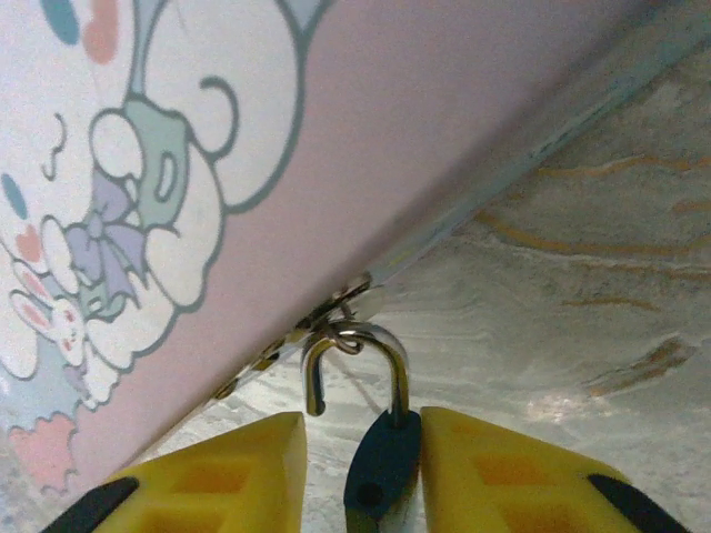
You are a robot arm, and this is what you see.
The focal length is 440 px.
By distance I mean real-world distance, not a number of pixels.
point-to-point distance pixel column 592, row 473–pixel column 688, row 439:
47mm
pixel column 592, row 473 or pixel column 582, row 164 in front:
pixel column 592, row 473
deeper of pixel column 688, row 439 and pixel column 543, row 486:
pixel column 688, row 439
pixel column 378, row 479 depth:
84mm
